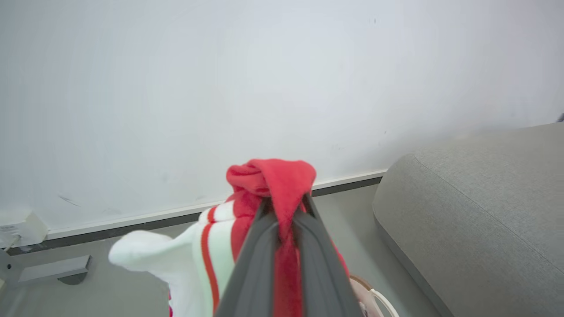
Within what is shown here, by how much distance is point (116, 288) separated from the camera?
56.9 centimetres

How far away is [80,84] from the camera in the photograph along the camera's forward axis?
1.484 ft

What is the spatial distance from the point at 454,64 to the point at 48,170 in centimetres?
126.3

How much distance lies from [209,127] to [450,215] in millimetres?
614

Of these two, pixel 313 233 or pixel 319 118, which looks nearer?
pixel 313 233

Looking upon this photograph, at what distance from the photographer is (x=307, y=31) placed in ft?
1.747

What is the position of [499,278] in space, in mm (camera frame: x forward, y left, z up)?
(356, -381, -196)

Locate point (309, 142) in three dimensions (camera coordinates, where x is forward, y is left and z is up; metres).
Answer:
(0.726, -0.089, 0.086)

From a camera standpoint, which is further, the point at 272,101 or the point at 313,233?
the point at 272,101

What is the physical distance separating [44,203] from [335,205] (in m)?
0.927

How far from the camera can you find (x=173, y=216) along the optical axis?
2.347ft

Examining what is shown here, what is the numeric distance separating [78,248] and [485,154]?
3.893 ft

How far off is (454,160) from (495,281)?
259 mm

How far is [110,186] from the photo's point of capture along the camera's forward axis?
1.979 ft

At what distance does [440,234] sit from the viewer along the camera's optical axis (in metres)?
0.458

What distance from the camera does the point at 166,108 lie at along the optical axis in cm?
53.4

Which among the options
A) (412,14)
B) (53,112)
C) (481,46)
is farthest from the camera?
(481,46)

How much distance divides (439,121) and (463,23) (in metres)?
0.352

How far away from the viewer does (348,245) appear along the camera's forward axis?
2.319 feet

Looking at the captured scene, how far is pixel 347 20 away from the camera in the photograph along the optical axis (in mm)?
543

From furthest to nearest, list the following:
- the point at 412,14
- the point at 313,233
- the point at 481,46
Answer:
the point at 481,46 → the point at 412,14 → the point at 313,233

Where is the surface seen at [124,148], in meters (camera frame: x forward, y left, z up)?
(0.558, 0.420, 0.051)

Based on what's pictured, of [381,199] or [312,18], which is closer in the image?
[312,18]
